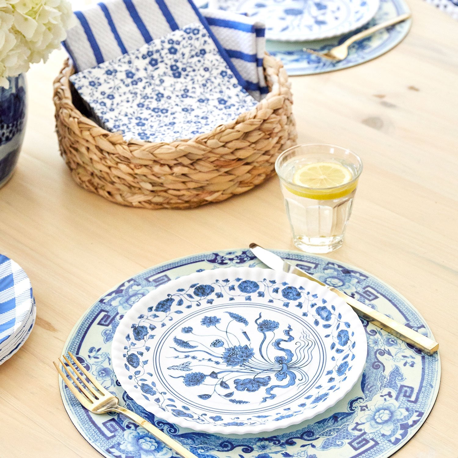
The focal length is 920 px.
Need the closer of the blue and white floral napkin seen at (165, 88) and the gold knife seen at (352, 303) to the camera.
gold knife
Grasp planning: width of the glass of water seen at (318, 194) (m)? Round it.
0.07
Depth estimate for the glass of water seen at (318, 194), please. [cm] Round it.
87
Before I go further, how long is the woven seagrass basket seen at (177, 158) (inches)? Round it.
9
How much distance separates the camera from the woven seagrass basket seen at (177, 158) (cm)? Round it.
91
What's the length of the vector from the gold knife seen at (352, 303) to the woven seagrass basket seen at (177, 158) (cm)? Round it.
23
